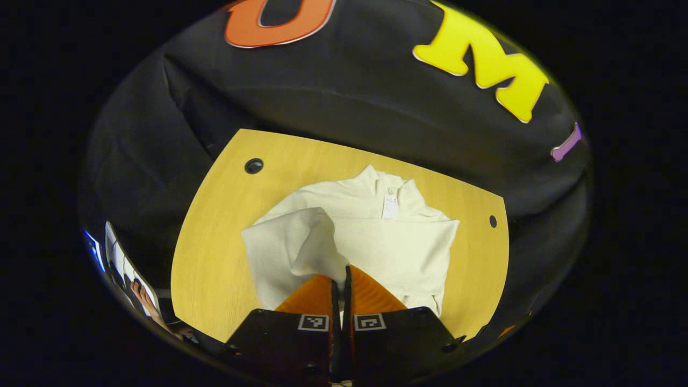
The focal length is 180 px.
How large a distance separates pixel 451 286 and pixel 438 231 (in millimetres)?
177

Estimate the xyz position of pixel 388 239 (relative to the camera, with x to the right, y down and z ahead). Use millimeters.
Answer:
(97, 106, 350)

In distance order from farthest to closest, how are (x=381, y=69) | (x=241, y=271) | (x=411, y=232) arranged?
(x=411, y=232), (x=241, y=271), (x=381, y=69)

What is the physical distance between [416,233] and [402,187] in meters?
0.131

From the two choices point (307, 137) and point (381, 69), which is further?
point (307, 137)

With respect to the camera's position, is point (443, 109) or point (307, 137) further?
point (307, 137)

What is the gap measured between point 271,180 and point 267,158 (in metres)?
0.079

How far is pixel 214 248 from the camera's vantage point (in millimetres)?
289

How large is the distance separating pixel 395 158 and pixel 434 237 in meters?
0.263

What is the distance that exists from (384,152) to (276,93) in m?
0.321

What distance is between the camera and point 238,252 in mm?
298

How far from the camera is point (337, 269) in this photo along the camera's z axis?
12.5 cm

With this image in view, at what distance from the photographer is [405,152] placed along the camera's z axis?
42.2 centimetres

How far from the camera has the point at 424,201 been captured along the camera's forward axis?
421 millimetres

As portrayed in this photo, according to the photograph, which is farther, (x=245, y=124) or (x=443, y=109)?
(x=245, y=124)

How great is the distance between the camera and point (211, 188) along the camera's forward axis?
1.143 feet

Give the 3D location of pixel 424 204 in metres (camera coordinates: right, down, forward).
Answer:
(0.208, 0.022, 0.406)

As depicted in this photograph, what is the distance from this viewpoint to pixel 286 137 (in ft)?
1.473

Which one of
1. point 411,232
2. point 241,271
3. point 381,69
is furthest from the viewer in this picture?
point 411,232

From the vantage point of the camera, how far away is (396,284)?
30.1 cm

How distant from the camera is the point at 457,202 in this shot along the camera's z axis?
1.432ft

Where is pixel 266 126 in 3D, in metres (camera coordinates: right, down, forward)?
(-0.207, -0.218, 0.396)

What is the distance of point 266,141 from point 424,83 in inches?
16.97
